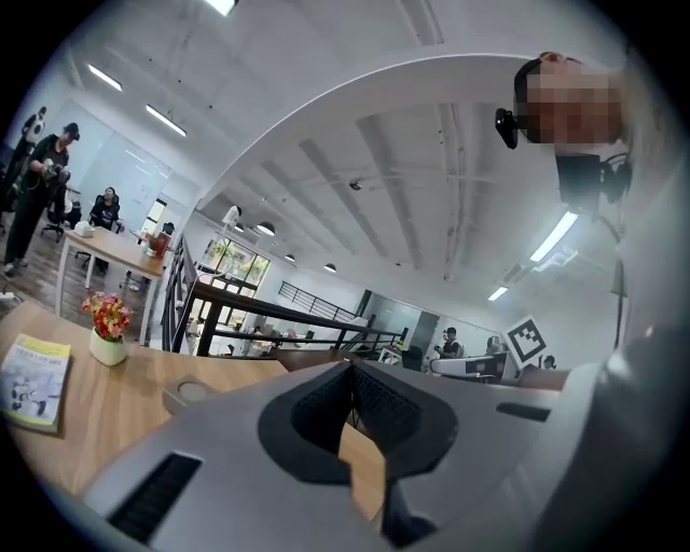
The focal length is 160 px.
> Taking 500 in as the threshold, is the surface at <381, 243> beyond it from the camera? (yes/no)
No
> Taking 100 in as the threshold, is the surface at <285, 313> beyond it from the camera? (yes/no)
No
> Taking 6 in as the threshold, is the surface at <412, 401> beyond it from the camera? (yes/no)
No
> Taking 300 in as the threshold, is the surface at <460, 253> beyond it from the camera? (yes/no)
No
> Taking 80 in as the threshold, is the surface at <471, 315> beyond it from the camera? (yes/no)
Yes
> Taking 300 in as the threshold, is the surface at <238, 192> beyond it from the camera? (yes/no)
No
